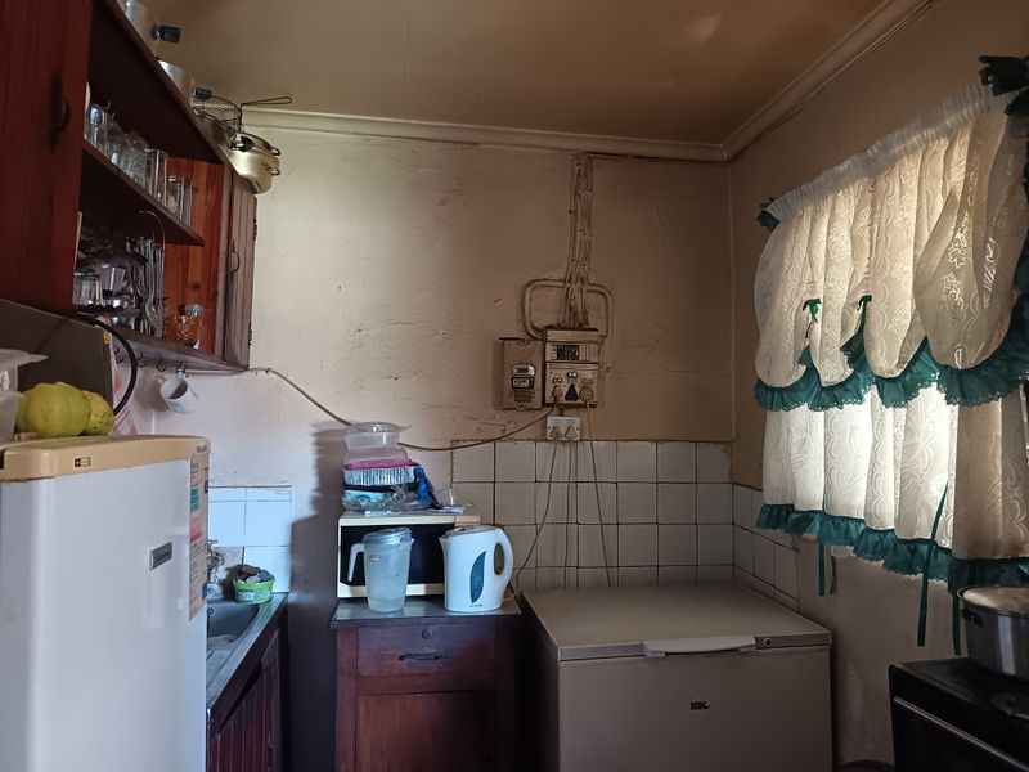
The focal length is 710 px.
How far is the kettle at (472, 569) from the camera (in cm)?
212.8
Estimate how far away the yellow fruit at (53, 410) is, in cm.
117.0
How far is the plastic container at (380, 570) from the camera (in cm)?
203.7
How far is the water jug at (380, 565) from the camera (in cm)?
203.7
